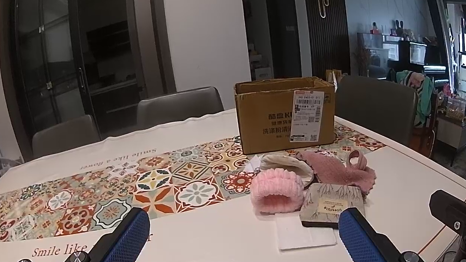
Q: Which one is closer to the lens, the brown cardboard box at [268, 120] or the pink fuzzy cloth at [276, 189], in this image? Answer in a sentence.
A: Depth-wise, of the brown cardboard box at [268, 120] and the pink fuzzy cloth at [276, 189], the nearer is the pink fuzzy cloth.
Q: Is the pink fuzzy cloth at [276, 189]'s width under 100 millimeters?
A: yep
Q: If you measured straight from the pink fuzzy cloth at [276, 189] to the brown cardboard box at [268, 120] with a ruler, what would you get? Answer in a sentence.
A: The real-world distance between the pink fuzzy cloth at [276, 189] and the brown cardboard box at [268, 120] is approximately 220 millimeters.
